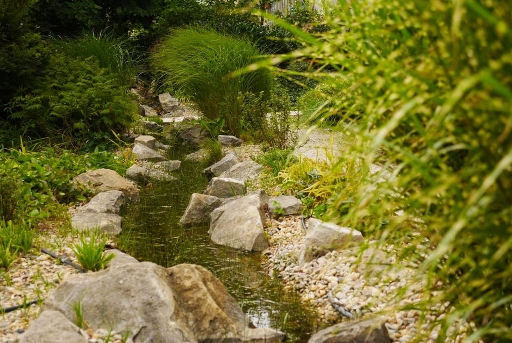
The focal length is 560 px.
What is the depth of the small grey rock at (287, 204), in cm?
505.9
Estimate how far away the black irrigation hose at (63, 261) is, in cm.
365.4
